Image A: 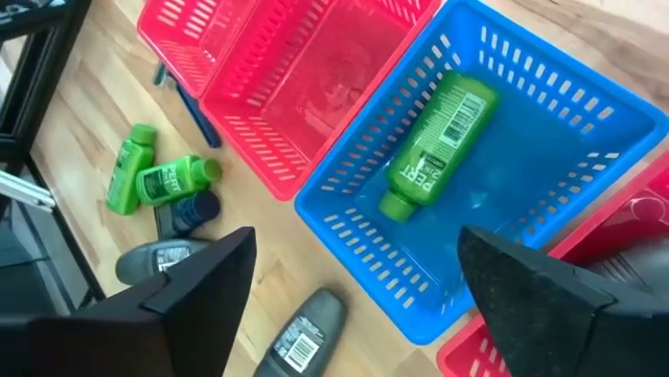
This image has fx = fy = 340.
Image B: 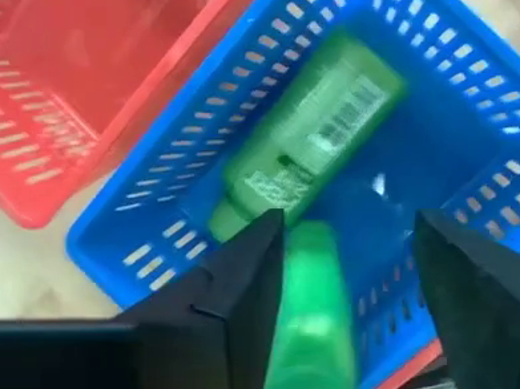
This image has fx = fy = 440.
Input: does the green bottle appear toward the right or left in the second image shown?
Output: Right.
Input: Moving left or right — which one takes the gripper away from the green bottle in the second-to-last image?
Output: Left.
